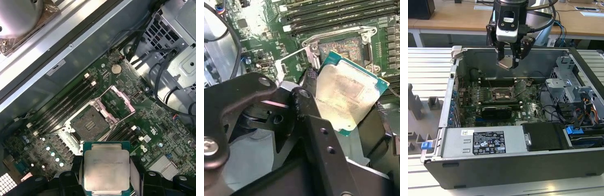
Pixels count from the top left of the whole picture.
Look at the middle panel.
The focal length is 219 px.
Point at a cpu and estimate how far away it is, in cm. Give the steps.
Pixel: (342, 93)
Edge pixels: (316, 79), (369, 110)
Apparent span = √((369 − 316)² + (110 − 79)²) = 61 px
Physical span ≈ 4.2 cm
Depth = focal length × physical span / apparent span = 219 × 4.2 / 61 = 15.1 cm
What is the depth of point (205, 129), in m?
0.064
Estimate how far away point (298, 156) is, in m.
0.080
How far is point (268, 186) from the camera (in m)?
0.062
